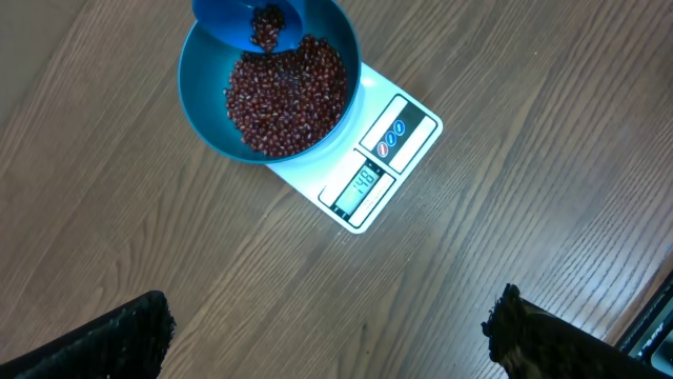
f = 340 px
Measure how far the white scale at pixel (349,175) is from the gripper's fingertips.
(1) 13.7 cm (2) 9.7 cm (3) 27.3 cm (4) 19.4 cm
(3) 27.3 cm
Relative to my fingertips, how far to the side is the bowl at pixel (208,57)?
(1) 12.7 cm to the left (2) 12.7 cm to the right
(1) 12.7 cm to the left
Along the viewing direction, how far away is the bowl at pixel (208,57)?
(1) 23.7 cm (2) 33.4 cm
(2) 33.4 cm
